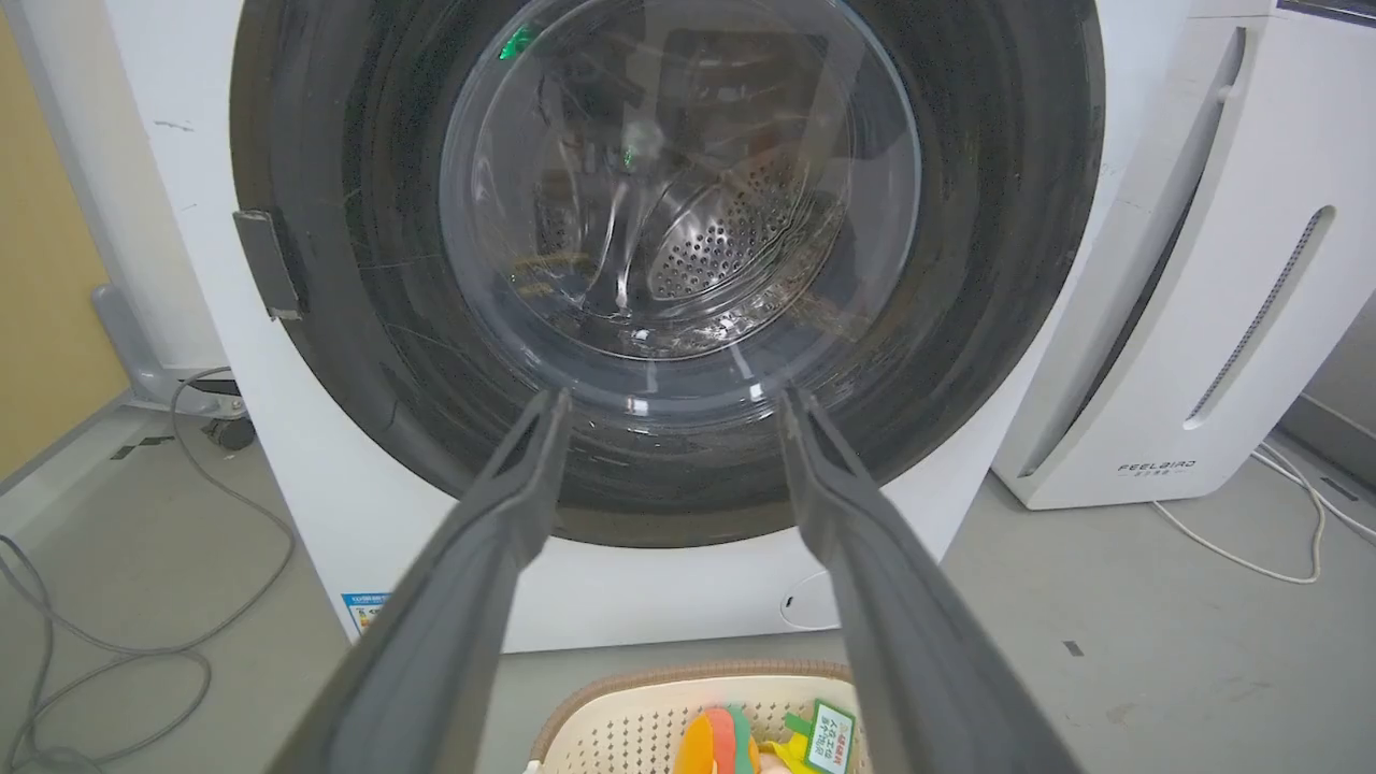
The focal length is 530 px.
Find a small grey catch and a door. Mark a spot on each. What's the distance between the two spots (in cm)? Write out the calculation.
Small grey catch: at (264, 262), depth: about 28.1 cm
Door: at (665, 216), depth: about 38.5 cm
Difference across the image: about 22.2 cm
Depth difference = 38.5 - 28.1 = 10.4 cm
Straight-line distance = sqrt(difference across the image^2 + depth difference^2) = sqrt(22.2^2 + 10.4^2) = 24.5 cm
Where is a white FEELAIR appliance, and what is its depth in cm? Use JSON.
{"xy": [1184, 269], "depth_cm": 57.9}
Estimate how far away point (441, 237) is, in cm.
33.3
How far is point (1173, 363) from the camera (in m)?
0.654
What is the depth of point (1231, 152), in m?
0.510
